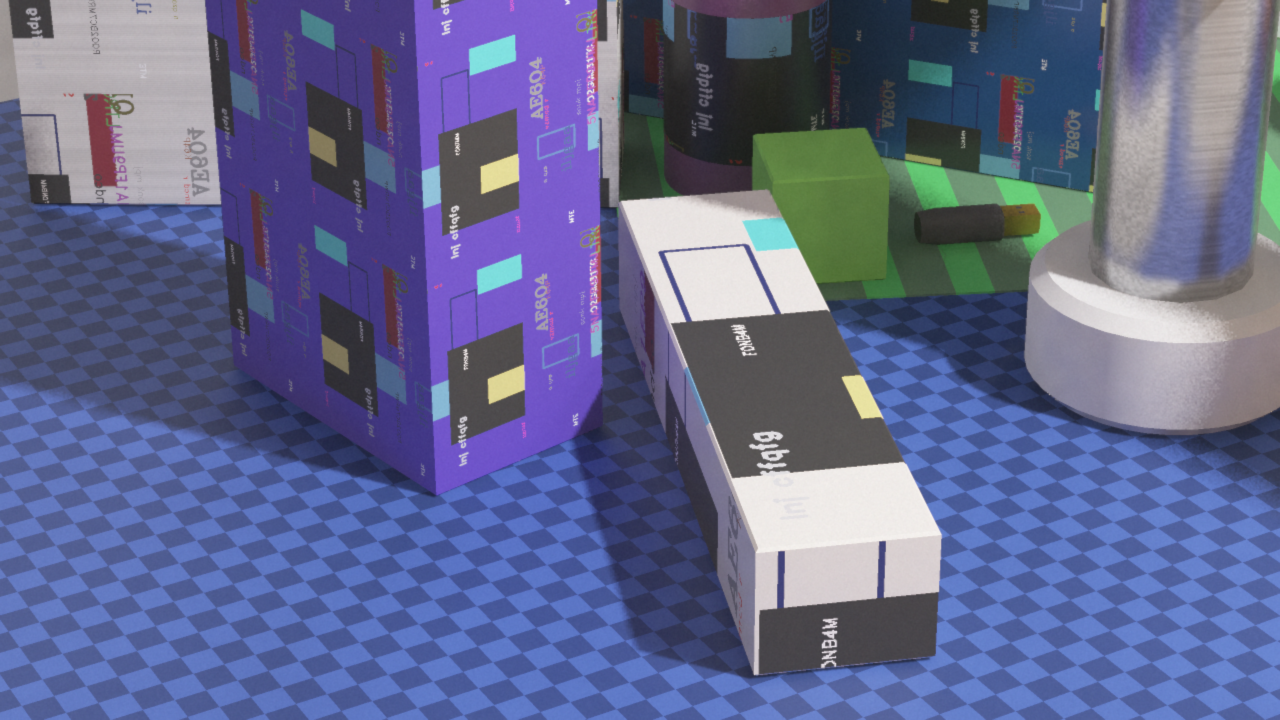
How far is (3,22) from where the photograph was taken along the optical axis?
1355 millimetres

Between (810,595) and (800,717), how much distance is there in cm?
2.9

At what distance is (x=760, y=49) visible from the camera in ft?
3.086

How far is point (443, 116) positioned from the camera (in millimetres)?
763

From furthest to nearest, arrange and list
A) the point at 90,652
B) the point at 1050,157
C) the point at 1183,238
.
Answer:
the point at 1050,157 > the point at 1183,238 > the point at 90,652

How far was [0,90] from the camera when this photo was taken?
136.8 cm

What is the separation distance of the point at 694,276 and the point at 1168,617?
0.559 ft

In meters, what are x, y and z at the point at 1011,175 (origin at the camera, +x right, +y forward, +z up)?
(0.121, 0.983, 0.060)

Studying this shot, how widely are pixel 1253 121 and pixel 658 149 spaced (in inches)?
9.88

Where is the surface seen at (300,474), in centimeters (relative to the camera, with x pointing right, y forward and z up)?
(-9.2, 82.2, -3.1)

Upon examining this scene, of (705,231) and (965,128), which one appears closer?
(705,231)

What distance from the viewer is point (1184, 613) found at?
75.8 cm

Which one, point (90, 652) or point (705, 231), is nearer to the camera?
point (90, 652)

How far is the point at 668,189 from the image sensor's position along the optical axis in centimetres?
98.0

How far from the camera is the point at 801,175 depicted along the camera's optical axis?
35.58 inches

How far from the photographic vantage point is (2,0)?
1.350m

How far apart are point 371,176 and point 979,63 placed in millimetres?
263
